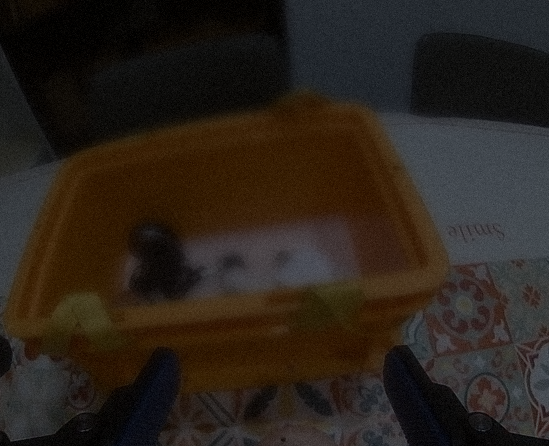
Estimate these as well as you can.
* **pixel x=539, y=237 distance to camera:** 35.7 cm
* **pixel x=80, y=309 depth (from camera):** 17.6 cm
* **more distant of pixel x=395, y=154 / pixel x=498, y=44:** pixel x=498, y=44
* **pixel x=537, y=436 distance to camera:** 20.9 cm
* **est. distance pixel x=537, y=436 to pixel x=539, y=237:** 25.1 cm
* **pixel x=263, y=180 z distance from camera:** 34.0 cm
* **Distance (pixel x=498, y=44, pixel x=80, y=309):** 70.8 cm
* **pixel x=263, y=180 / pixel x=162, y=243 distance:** 11.8 cm
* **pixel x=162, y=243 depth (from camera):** 33.7 cm
